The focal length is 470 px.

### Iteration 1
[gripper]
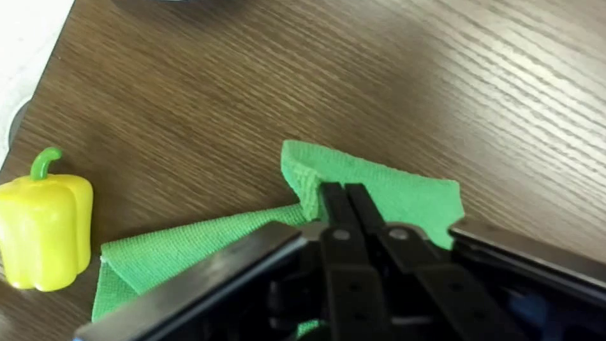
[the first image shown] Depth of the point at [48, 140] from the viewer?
About 0.26m from the camera.


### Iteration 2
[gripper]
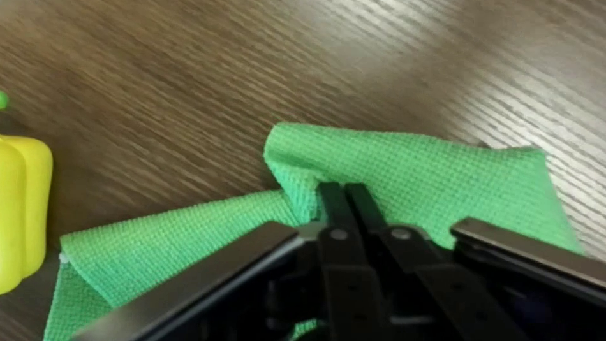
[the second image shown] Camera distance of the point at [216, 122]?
Maybe 0.19m.

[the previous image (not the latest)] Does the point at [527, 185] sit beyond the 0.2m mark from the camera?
yep

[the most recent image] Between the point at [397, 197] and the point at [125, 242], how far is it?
Roughly 0.10m in a straight line.

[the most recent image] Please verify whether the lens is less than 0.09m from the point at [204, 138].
nope

